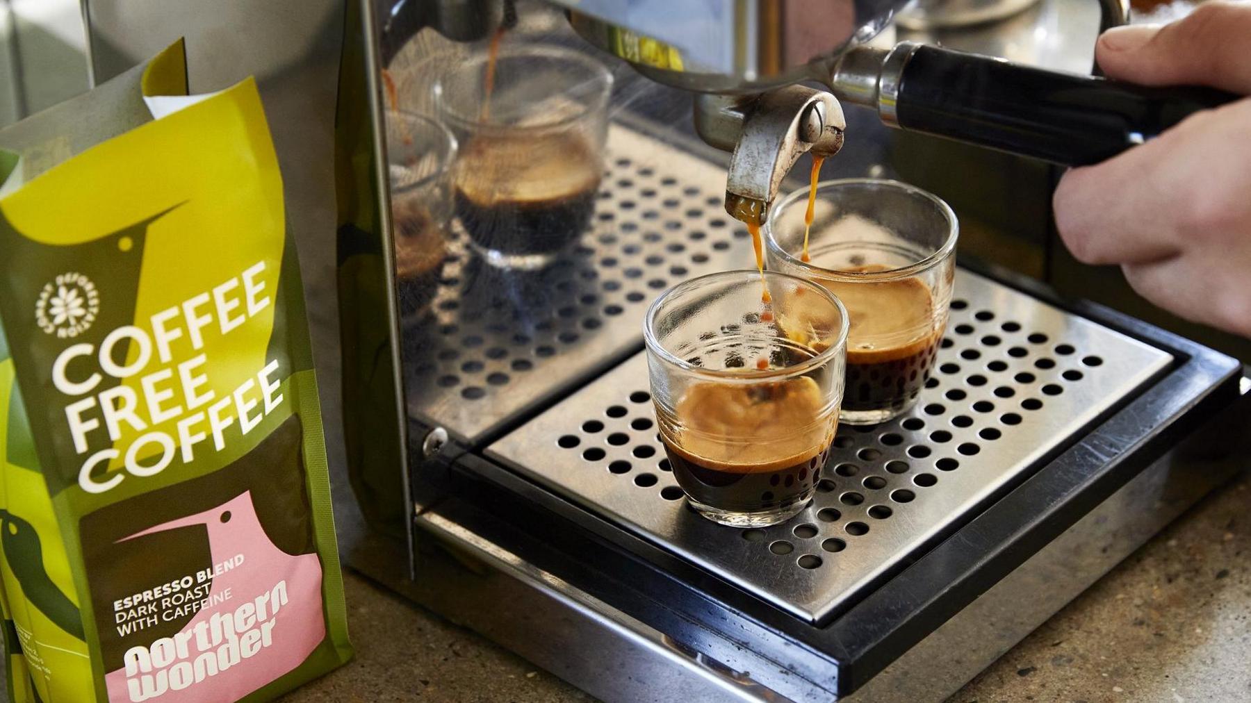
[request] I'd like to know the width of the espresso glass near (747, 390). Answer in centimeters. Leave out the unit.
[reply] 5.8
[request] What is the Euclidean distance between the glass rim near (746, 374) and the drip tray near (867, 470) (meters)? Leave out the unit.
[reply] 0.079
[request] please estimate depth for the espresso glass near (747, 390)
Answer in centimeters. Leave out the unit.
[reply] 70.6
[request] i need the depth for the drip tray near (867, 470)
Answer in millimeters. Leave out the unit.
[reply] 756
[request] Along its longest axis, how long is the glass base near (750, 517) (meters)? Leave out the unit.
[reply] 0.036
